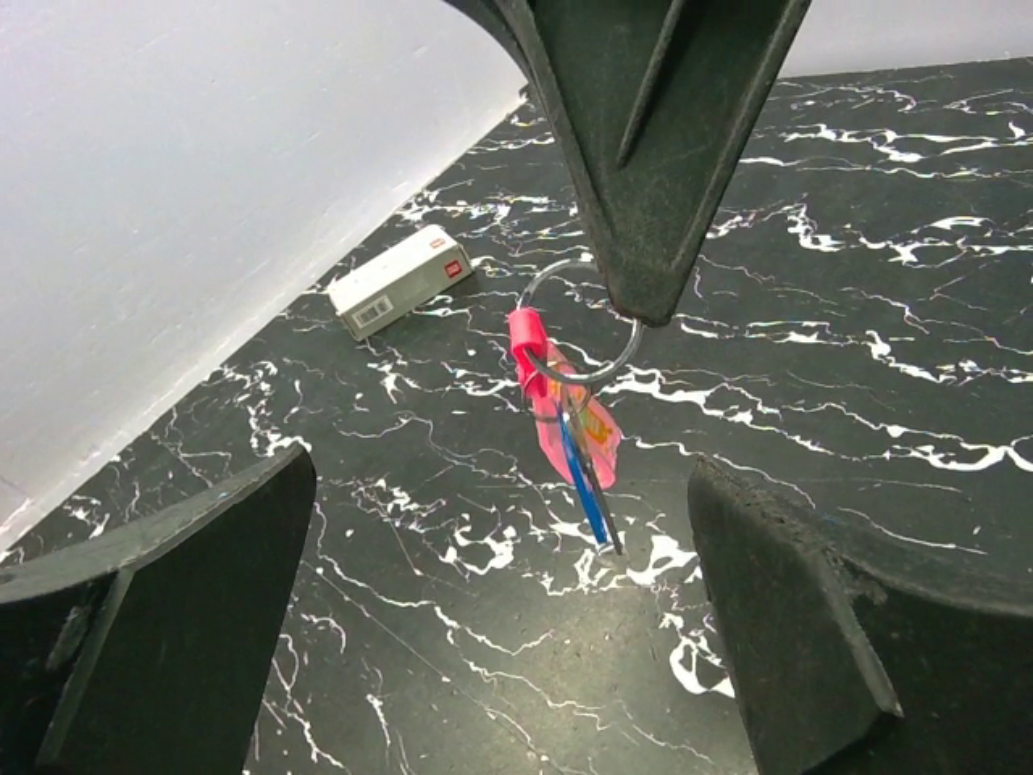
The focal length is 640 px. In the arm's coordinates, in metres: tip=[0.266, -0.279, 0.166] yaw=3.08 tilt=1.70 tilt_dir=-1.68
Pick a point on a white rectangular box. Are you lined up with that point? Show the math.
White rectangular box: pixel (428, 262)
Where the gripper would land if lowered vertically: (634, 720)
Offset right in the picture ≈ -0.111 m
Offset up in the picture ≈ 0.354 m
Picture right, in the arm's axes = (cos(yaw), sin(yaw)) = (cos(3.08), sin(3.08)) = (-0.998, 0.062)
Picture up, in the arm's axes = (-sin(yaw), cos(yaw)) = (-0.062, -0.998)
Move = offset right × picture right + offset up × picture up = -0.111 × (-0.998, 0.062) + 0.354 × (-0.062, -0.998) = (0.089, -0.360) m
Target = tip + move = (0.266, -0.279) + (0.089, -0.360) = (0.355, -0.639) m
Length of the move = √(0.089² + (-0.360)²) = 0.371 m
Lined up (within 0.02 m)? 0.371 ≥ 0.02, so no
